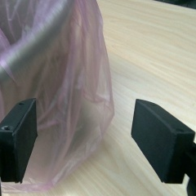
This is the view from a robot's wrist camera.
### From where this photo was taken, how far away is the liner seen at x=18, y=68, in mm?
I'd say 112 mm.

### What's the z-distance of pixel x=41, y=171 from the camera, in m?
Estimated at 0.212 m.

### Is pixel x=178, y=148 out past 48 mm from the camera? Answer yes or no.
yes

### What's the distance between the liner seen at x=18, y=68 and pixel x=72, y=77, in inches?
Estimated: 2.5 in.

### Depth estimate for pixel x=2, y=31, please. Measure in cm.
I'd estimate 23.9 cm.

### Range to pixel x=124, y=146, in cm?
Close to 26.9 cm.

